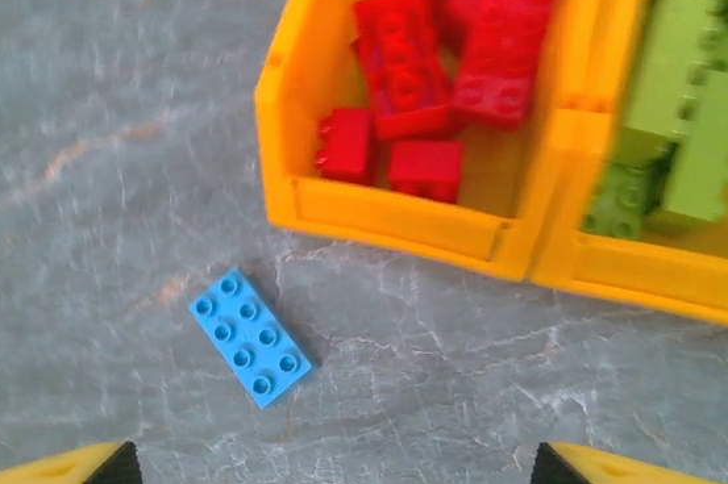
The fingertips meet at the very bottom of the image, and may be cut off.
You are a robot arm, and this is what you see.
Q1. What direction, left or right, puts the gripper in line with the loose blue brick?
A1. left

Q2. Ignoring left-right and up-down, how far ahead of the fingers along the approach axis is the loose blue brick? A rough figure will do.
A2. I'd say 140 mm.

